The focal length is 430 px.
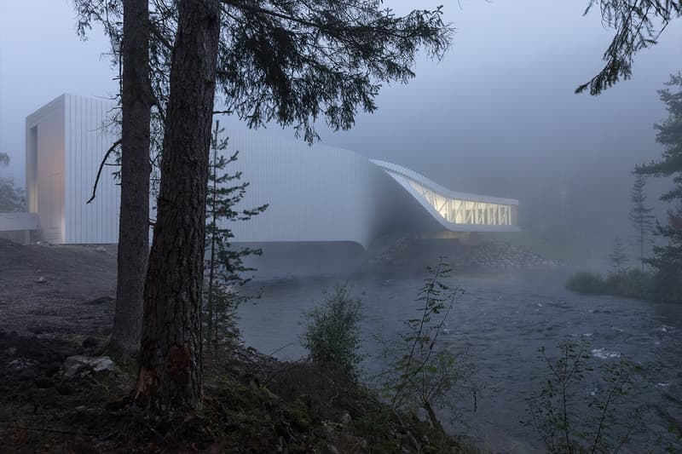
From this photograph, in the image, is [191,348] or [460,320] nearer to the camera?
[191,348]

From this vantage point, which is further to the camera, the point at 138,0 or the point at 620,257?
the point at 620,257

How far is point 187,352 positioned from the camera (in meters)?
2.83

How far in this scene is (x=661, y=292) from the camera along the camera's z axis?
21797 mm

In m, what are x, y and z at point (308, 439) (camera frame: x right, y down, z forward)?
(-0.24, 1.58, 3.22)

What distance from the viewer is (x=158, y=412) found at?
2674mm

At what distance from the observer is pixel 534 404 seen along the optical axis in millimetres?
7637

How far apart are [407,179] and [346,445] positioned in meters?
41.7

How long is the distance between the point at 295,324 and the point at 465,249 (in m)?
40.0

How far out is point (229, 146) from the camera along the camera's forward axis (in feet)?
95.3

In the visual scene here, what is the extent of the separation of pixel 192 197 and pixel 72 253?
2179cm

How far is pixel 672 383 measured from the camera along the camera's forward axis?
9.05 meters

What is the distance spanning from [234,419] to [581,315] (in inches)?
685

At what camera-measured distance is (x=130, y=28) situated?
15.7 ft

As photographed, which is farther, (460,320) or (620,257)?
(620,257)

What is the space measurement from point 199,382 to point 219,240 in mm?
4961

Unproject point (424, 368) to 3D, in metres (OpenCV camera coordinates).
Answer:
(0.86, 1.45, 4.47)

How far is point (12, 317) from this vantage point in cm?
802

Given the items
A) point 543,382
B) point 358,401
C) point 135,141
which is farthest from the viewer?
point 543,382

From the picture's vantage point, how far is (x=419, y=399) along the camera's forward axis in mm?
6527

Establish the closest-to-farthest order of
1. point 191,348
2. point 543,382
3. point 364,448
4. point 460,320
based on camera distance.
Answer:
point 191,348, point 364,448, point 543,382, point 460,320

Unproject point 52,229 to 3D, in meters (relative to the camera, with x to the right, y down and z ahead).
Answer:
(-15.02, 0.13, 22.62)

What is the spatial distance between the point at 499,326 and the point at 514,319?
1.55 metres
